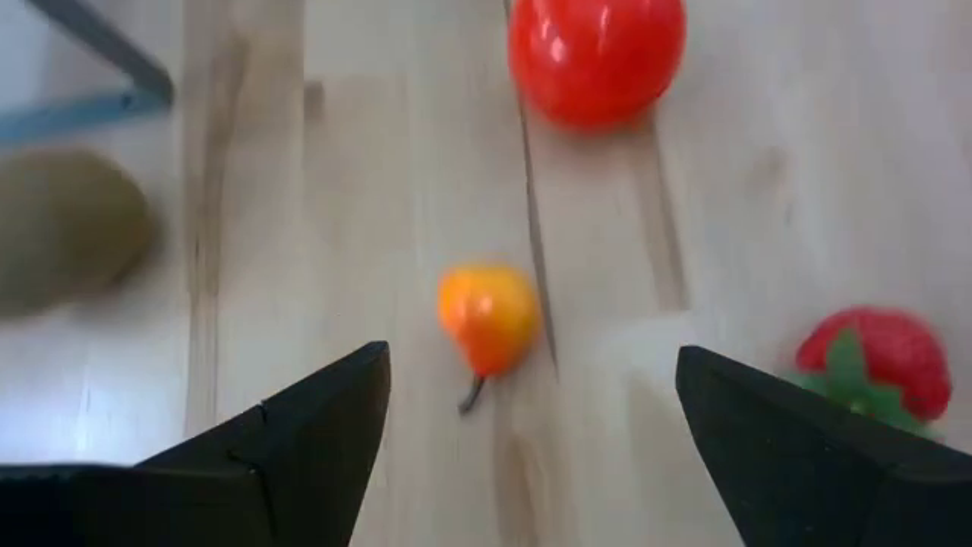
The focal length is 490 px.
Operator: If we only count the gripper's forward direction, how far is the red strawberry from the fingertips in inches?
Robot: 0.3
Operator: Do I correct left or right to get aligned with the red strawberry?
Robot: right
